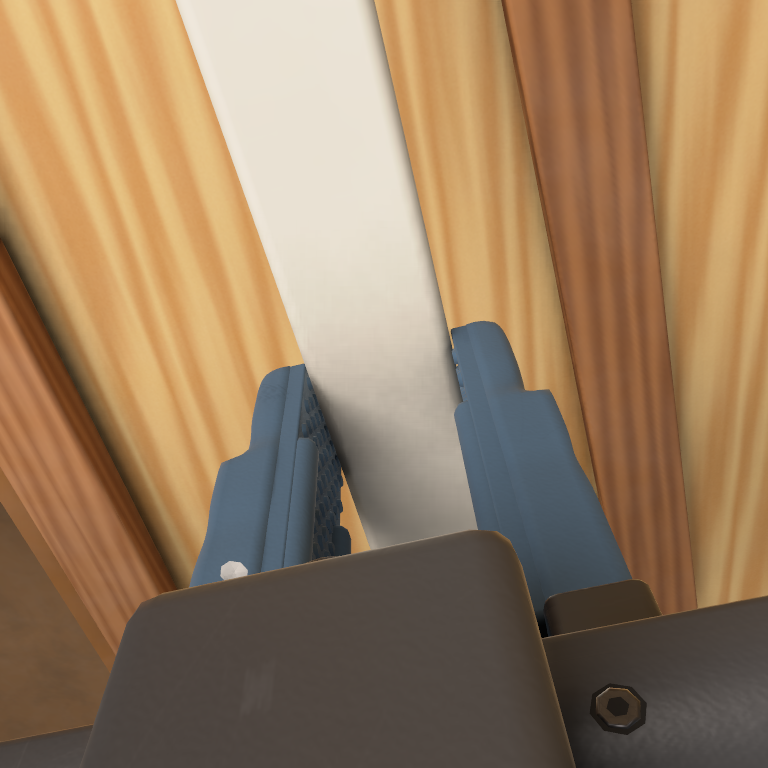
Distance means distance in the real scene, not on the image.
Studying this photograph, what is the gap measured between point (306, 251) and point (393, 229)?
1.6cm

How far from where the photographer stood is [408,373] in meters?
0.147

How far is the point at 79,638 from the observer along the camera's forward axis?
5.810ft

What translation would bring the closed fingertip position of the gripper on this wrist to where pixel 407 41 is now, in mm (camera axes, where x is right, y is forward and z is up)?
(10, 221, 182)

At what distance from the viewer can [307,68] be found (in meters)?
0.116

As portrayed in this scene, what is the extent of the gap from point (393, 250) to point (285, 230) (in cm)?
2.0

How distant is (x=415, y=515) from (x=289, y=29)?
104mm

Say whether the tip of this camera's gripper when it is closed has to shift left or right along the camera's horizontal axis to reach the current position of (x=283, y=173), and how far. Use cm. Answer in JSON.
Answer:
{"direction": "left", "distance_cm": 1.9}

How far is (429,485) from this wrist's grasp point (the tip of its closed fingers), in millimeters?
22

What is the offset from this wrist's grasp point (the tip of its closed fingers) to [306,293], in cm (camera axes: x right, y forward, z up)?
(-1.7, -2.2, 2.0)

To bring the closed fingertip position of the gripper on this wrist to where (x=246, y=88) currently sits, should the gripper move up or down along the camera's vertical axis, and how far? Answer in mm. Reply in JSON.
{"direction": "up", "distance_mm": 51}

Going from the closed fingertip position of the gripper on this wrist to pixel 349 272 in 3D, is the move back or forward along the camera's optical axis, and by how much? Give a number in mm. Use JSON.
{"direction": "back", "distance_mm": 24}

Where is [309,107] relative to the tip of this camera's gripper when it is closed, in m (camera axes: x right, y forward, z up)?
(-0.014, -0.039, 0.049)

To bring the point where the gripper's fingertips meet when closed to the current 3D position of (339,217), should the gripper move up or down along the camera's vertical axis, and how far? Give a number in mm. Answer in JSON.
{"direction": "up", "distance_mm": 33}

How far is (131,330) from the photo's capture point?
46.3 cm

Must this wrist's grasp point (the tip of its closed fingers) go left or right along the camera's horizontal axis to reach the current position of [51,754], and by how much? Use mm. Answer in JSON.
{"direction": "left", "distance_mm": 36}

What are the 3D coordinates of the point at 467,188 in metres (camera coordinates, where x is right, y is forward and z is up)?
(0.049, 0.422, 0.114)

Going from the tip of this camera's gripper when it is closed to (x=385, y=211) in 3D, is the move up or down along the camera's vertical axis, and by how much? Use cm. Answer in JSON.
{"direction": "up", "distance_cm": 3.4}

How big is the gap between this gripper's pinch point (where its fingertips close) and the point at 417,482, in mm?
20

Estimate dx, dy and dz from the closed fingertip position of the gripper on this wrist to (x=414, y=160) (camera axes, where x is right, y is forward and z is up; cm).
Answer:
(1.5, 25.4, 13.0)
